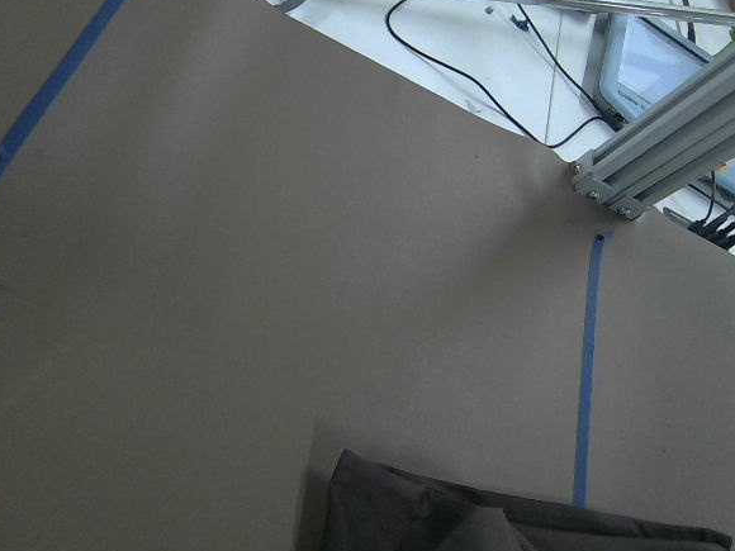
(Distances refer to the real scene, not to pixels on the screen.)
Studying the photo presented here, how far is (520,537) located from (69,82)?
38.8 cm

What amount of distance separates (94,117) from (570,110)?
552mm

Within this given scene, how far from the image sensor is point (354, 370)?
14.10 inches

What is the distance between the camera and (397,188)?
424mm

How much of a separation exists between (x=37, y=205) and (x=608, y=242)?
1.367 ft

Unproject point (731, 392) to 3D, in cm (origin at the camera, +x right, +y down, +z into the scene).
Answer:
(30.1, 9.6, 48.4)

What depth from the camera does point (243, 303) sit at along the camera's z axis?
347 mm

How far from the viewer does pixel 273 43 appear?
1.405 feet

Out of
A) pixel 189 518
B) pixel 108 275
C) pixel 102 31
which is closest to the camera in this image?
pixel 189 518

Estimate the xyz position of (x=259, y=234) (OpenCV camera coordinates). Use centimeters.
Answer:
(-6.7, -2.5, 36.7)

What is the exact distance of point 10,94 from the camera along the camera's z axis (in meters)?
0.338

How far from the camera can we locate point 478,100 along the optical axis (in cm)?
65.1

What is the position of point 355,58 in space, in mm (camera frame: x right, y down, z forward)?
(-9, -168, 454)

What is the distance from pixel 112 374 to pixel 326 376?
0.116 m

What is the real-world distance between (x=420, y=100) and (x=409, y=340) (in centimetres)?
20.0

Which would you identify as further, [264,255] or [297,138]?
[297,138]

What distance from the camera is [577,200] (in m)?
0.492

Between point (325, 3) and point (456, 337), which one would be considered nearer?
point (456, 337)

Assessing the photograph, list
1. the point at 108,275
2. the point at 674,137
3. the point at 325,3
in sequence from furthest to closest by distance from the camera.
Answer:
1. the point at 325,3
2. the point at 674,137
3. the point at 108,275

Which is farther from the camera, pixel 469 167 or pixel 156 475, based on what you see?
pixel 469 167

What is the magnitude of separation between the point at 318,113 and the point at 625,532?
13.95 inches

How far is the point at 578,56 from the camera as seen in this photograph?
75.8 cm

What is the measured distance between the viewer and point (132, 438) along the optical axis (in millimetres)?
298
